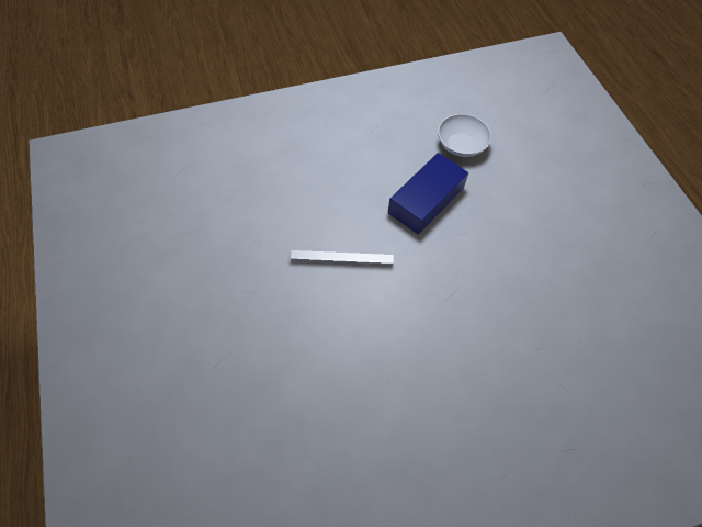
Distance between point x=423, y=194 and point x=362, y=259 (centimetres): 14.0
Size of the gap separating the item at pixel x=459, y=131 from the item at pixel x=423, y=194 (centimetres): 2.7
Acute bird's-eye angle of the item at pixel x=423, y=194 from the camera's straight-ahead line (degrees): 38
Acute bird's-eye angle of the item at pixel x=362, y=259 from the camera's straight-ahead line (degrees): 90
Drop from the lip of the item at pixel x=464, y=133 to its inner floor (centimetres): 2.5
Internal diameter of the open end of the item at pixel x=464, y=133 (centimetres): 8.6
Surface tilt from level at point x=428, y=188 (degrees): 0
